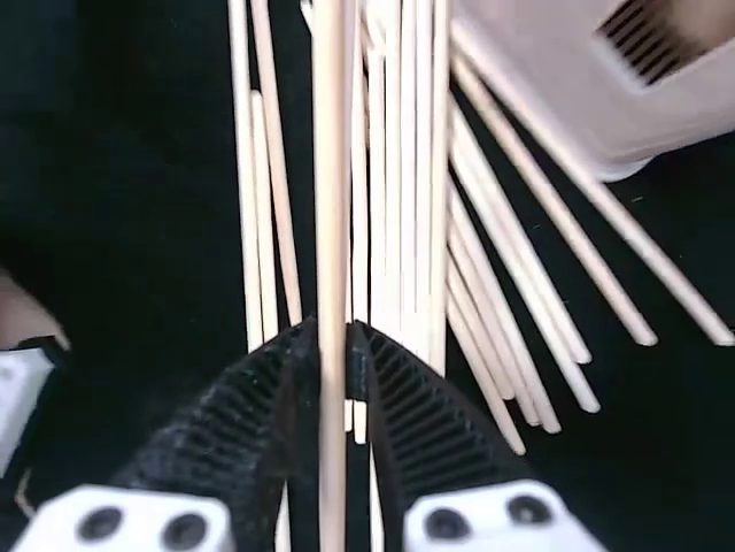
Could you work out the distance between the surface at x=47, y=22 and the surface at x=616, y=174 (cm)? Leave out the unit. 22.8
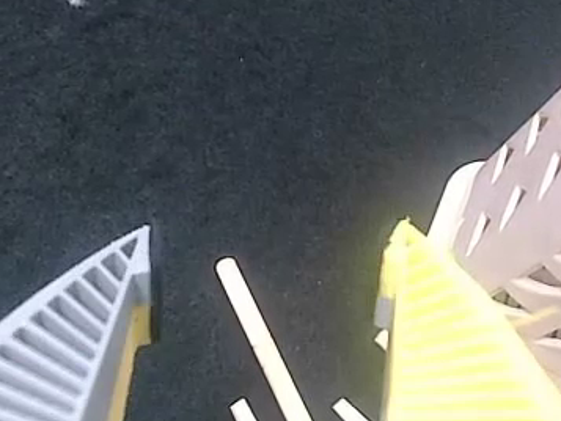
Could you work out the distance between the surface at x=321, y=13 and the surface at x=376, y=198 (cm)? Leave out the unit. 7.4
